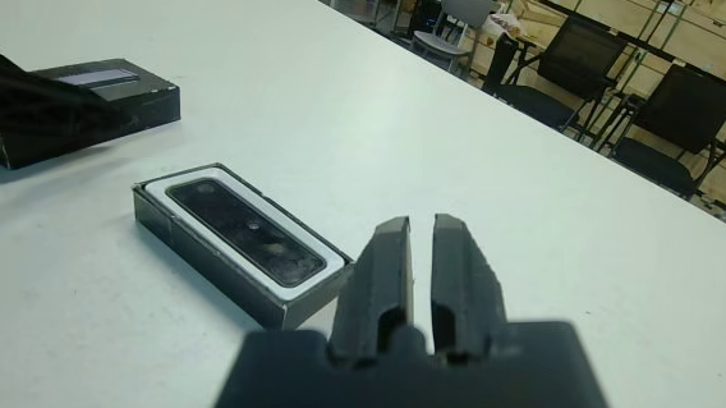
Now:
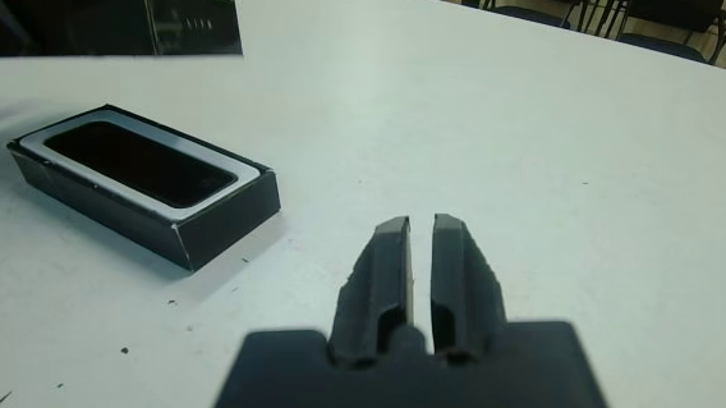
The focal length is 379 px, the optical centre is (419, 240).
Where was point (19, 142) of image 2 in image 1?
[144, 187]
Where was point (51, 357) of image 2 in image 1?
[165, 401]
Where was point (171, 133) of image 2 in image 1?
[273, 206]
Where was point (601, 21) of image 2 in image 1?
[607, 121]
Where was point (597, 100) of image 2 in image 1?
[603, 228]
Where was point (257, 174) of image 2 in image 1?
[342, 264]
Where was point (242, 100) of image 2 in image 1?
[313, 165]
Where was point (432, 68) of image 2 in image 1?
[471, 164]
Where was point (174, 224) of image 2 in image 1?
[284, 305]
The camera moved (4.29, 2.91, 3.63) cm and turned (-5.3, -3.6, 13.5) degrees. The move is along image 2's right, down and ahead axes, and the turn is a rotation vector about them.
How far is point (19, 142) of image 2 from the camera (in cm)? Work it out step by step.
In image 1: (144, 187)
Lens distortion: too large to triangulate
Depth by eye ≈ 15.6 cm
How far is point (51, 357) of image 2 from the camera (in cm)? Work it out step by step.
In image 1: (165, 401)
Lens distortion: too large to triangulate
Depth by eye ≈ 11.2 cm
